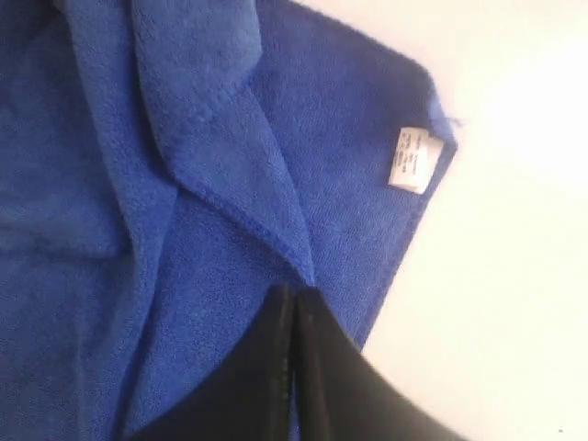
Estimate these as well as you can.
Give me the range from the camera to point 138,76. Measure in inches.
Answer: 7 in
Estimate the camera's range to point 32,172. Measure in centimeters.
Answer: 20 cm
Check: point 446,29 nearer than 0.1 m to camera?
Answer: No
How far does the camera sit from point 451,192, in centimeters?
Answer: 21 cm
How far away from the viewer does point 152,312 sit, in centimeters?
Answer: 19 cm
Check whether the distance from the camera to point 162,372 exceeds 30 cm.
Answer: No
